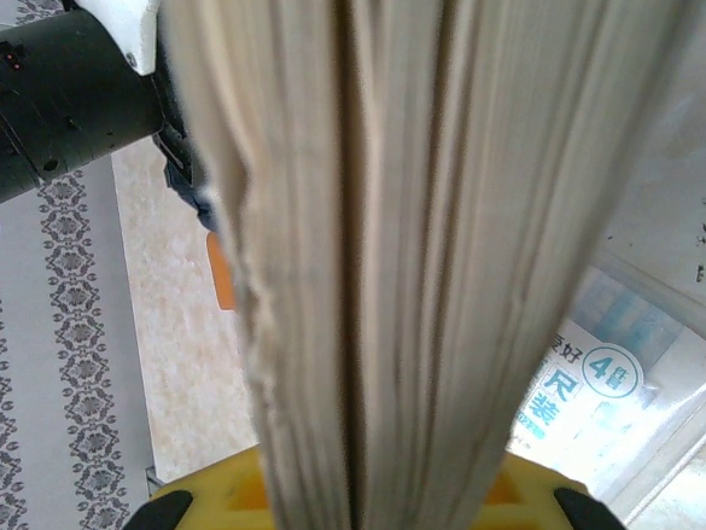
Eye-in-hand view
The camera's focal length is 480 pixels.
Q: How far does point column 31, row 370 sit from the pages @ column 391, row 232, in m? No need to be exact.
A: Roughly 0.85 metres in a straight line.
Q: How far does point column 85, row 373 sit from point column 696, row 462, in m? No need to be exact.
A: Roughly 0.83 metres in a straight line.
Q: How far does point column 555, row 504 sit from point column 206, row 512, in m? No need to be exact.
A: Roughly 0.04 metres in a straight line.
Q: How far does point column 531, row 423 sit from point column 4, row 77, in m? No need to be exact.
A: Roughly 0.25 metres in a straight line.
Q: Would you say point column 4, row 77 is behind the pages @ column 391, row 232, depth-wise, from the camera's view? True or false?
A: true
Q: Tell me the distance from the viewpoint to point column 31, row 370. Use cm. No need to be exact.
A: 73 centimetres.
